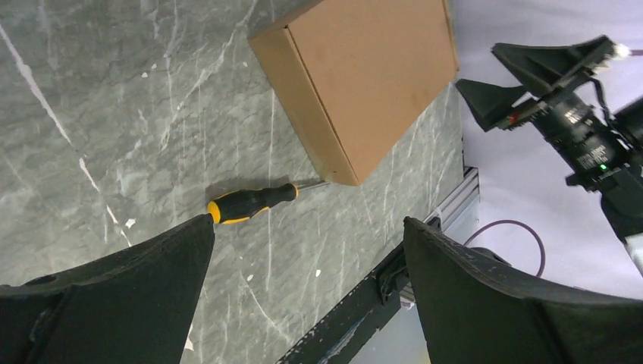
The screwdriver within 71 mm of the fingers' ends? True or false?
false
